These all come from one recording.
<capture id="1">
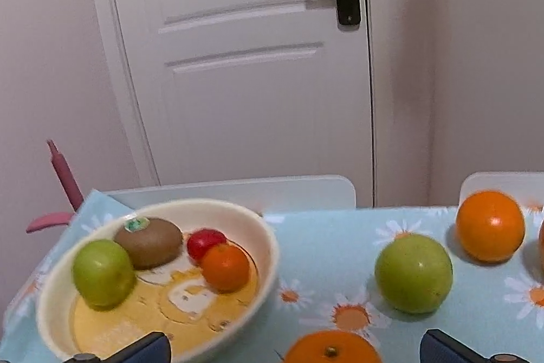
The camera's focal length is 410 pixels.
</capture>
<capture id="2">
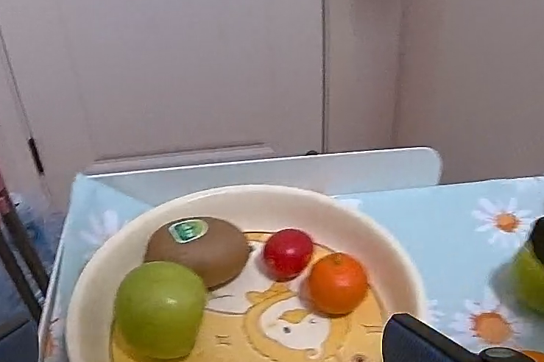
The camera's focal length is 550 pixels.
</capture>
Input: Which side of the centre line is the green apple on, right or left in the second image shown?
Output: Left.
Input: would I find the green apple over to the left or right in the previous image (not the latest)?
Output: Right.
